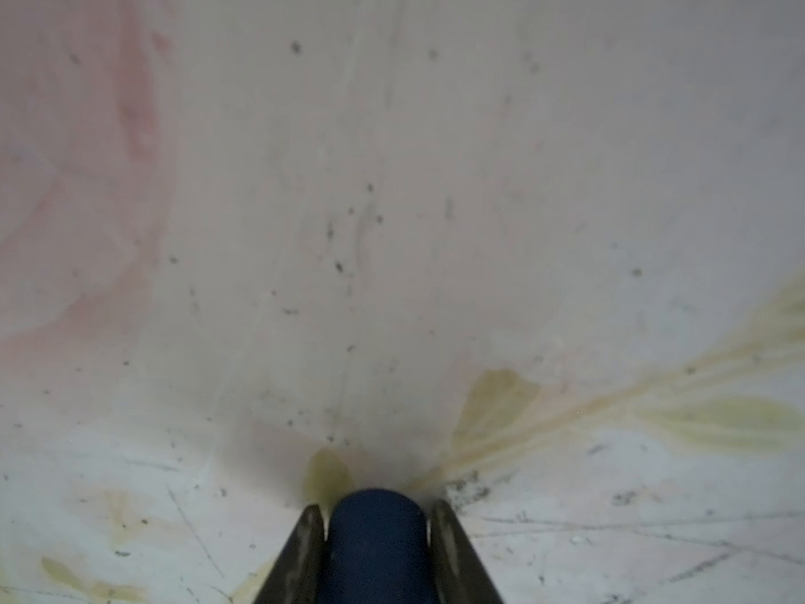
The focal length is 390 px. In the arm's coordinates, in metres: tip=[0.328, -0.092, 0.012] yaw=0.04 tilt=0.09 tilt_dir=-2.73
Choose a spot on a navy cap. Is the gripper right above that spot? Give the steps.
Navy cap: pixel (376, 558)
Going straight down, the gripper lands at: (377, 527)
Error right in the picture ≈ 0.001 m
Error up in the picture ≈ 0.010 m (measured parallel to the ground, though from here the point appears below the landing spot)
Picture right, in the arm's axes = (cos(yaw), sin(yaw)) = (cos(0.04), sin(0.04)) = (0.999, 0.040)
Picture up, in the arm's axes = (-sin(yaw), cos(yaw)) = (-0.040, 0.999)
Move = error right * picture right + error up * picture up = 0.001 * (0.999, 0.040) + 0.010 * (-0.040, 0.999) = (0.001, 0.010) m
New position = tip + move = (0.328, -0.092) + (0.001, 0.010) = (0.329, -0.082) m
Length of the move = sqrt(0.001^2 + 0.010^2) = 0.010 m
Lined up (within 0.02 m)? 0.010 < 0.02, so yes
